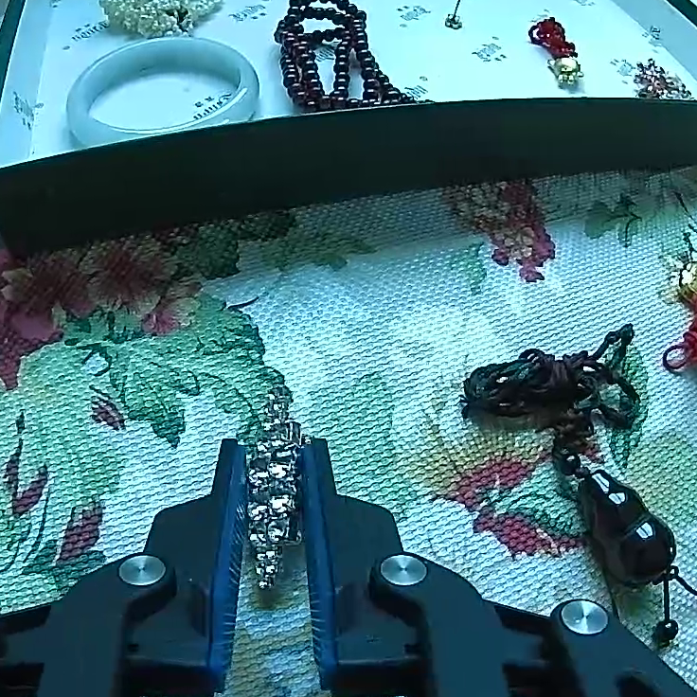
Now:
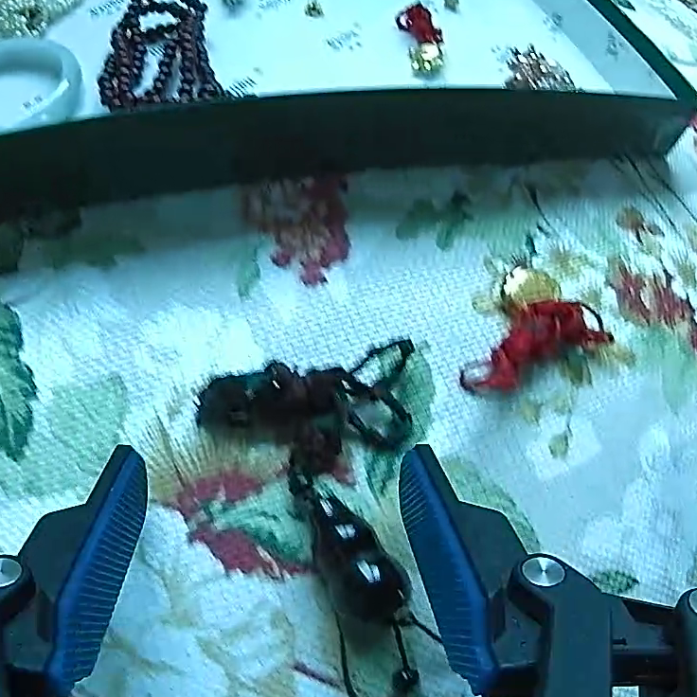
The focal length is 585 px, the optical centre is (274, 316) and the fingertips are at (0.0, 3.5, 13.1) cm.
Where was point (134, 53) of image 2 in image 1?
[304, 56]
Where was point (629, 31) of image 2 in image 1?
out of view
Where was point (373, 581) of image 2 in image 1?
[649, 541]
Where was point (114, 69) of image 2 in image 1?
[294, 71]
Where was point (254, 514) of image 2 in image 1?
[528, 497]
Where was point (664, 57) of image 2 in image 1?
out of view
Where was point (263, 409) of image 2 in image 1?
[527, 396]
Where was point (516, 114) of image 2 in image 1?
[654, 122]
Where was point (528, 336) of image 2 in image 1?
out of view
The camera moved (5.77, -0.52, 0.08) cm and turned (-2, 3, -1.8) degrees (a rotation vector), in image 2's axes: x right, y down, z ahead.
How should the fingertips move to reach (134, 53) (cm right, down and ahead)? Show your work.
In image 1: (304, 56)
Lens distortion: too large to triangulate
Depth by eye: about 20.4 cm
Right of the camera: about -5.4 cm
Down from the camera: about -10.1 cm
Offset = (right, down, depth) - fingertips = (-5.4, -10.1, 20.4) - (0.0, 3.5, 13.1) = (-5.4, -13.6, 7.3) cm
Is that point where the fingertips would close? no
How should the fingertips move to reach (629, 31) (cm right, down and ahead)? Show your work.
In image 1: out of view, so can't triangulate
Depth by eye: about 21.4 cm
Right of the camera: about 16.7 cm
Down from the camera: about -13.4 cm
Offset = (right, down, depth) - fingertips = (16.7, -13.4, 21.4) - (0.0, 3.5, 13.1) = (16.7, -16.9, 8.3) cm
Is that point where the fingertips would close? no
